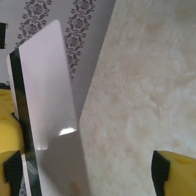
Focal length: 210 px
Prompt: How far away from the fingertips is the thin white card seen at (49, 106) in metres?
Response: 0.03 m

